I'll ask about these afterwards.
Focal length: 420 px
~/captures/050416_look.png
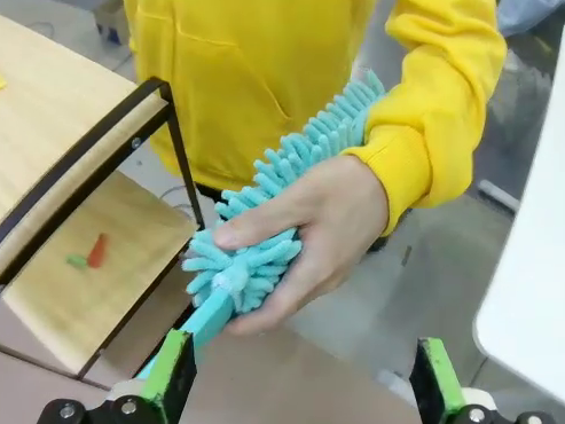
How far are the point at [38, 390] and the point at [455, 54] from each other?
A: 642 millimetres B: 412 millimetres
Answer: A
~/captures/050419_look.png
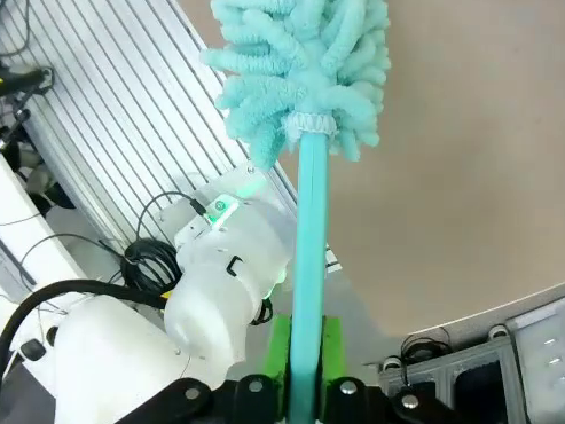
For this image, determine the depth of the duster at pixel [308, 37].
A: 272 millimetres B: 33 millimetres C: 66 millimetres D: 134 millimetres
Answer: D
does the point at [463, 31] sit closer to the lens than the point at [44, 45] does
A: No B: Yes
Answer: B
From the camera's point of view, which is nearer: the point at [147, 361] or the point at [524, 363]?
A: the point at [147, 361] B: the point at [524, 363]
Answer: A
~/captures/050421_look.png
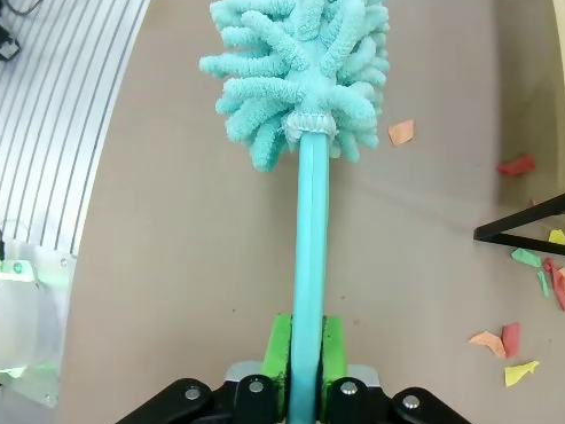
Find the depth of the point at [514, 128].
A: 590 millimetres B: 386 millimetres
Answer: B
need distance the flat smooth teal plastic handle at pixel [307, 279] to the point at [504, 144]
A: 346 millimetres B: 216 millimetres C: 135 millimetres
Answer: A
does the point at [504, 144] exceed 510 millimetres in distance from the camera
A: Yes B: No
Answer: B
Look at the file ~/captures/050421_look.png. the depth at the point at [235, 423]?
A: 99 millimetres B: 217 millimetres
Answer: A
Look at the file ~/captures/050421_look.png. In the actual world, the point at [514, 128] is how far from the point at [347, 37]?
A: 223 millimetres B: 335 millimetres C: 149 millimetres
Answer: B
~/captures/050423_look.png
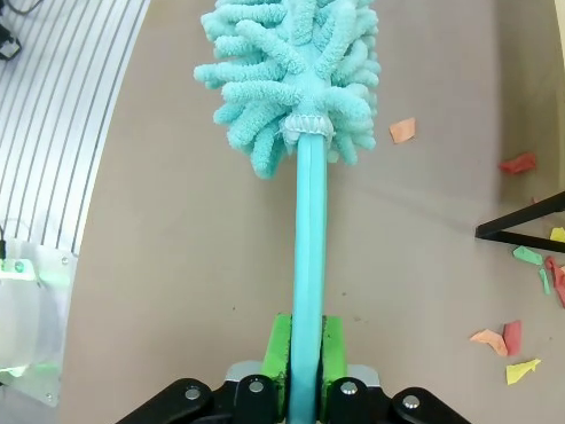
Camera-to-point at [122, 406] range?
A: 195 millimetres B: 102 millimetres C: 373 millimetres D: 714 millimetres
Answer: C
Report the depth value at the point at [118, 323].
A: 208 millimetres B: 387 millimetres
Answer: B
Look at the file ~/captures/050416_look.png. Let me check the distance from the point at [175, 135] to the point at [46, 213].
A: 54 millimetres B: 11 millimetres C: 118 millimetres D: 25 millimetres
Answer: C
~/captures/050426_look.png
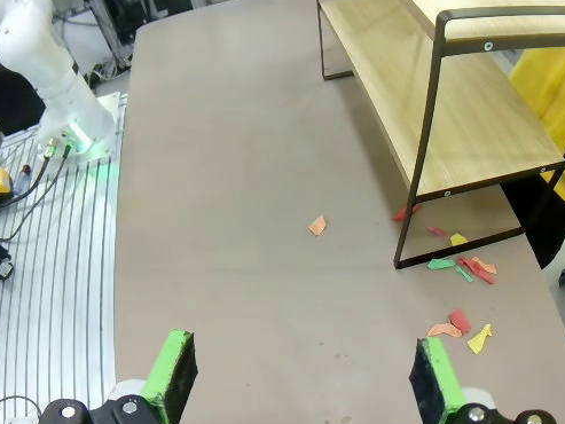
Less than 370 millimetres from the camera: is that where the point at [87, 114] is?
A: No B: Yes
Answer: A
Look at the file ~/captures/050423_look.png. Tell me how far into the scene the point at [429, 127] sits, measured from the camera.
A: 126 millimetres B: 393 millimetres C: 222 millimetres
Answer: B
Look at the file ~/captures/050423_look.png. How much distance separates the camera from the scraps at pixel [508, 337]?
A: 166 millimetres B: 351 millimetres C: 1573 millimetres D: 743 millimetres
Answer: B
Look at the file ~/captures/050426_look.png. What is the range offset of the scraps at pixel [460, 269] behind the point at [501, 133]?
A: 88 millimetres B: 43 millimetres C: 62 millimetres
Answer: A
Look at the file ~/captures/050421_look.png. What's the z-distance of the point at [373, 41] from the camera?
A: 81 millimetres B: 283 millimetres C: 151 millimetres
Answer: C
